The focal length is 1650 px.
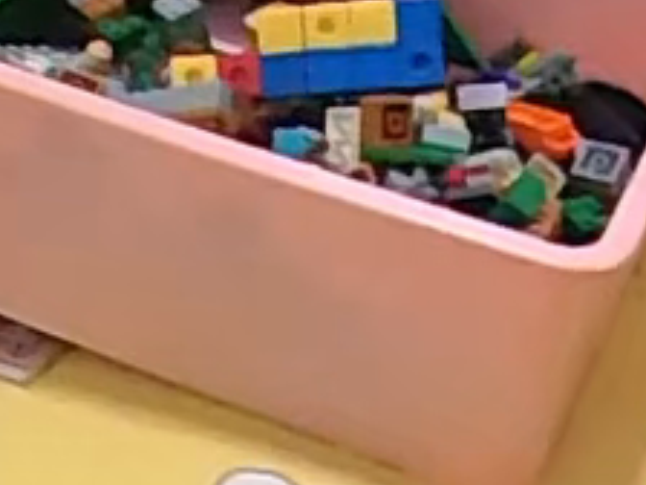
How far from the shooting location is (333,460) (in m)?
0.542

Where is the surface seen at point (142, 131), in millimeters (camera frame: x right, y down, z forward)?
(-55, -34, 496)

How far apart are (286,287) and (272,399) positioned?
0.170 feet

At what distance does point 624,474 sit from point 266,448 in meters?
0.118

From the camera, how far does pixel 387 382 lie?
522 mm

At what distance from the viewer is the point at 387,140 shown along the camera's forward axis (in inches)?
21.44

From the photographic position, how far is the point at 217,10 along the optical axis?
27.40 inches

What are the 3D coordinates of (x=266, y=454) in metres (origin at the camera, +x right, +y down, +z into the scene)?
(-0.018, 0.068, 0.541)

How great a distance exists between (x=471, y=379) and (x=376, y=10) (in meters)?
0.138

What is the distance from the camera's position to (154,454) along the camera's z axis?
549mm

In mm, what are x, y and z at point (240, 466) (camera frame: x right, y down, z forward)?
(-26, 71, 533)

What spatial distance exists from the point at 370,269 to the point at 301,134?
8.2 centimetres

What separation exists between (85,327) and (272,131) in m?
0.092

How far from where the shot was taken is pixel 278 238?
0.499 meters

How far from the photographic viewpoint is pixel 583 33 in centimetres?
67.5

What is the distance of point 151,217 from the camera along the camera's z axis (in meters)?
0.518

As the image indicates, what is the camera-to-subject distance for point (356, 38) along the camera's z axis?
0.574 meters
